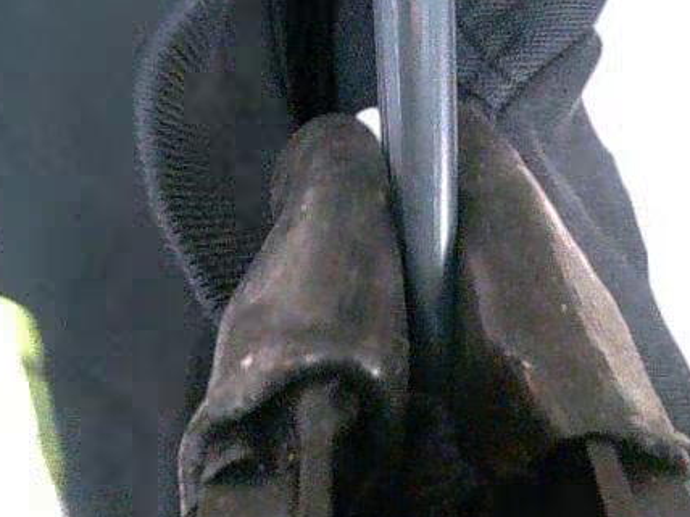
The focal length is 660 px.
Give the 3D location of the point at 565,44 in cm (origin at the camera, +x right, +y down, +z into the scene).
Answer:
(3.8, -3.7, 10.9)

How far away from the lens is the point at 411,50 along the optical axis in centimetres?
6.2

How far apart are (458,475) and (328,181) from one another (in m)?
0.031

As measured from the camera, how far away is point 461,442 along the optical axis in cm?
6.1

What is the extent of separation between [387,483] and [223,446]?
0.049 ft

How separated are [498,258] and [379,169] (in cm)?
1.7

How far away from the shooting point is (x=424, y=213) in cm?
6.4

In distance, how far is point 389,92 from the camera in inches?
2.54

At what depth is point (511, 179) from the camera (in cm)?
6.8

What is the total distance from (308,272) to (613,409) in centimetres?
2.8

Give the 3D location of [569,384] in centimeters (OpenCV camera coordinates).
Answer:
(1.9, 1.0, 5.3)

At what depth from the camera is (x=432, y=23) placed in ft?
0.204

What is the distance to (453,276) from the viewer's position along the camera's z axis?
0.065 m

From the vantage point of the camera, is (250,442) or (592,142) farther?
(592,142)

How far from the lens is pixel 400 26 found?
0.062 meters

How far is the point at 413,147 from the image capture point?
0.063 meters

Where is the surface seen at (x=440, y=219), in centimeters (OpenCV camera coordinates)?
(1.0, -0.4, 6.4)

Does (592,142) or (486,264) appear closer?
(486,264)
